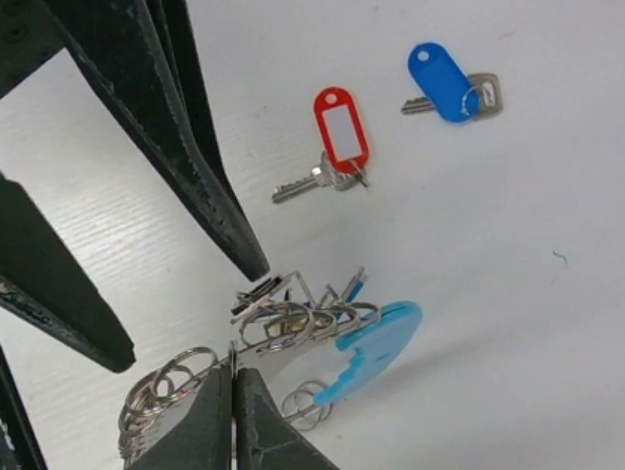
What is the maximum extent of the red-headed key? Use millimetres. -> Around 48mm.
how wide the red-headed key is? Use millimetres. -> Around 22mm.
